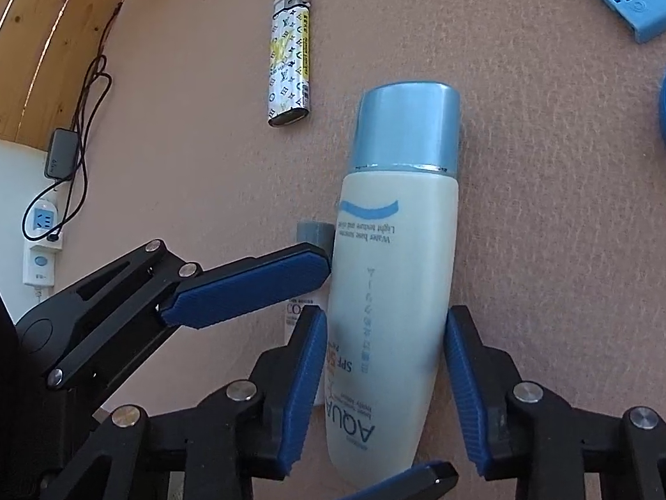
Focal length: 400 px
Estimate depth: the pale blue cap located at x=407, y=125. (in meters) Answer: 0.11 meters
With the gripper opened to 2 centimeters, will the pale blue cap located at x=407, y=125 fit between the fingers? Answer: no
